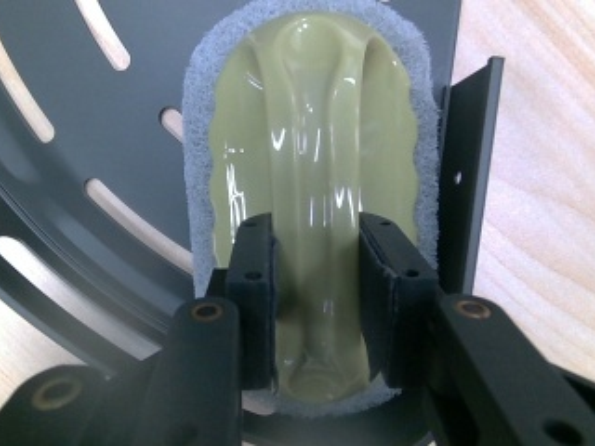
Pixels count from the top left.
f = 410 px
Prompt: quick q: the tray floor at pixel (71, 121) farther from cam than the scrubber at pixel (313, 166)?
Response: yep

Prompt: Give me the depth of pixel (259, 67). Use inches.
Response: I'd estimate 4 in.

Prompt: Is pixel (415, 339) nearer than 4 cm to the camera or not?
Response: nope

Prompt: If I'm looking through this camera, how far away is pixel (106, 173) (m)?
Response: The depth is 0.15 m.

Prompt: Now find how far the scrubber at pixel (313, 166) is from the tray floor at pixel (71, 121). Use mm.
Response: About 109 mm.

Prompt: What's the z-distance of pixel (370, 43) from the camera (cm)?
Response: I'd say 10 cm.

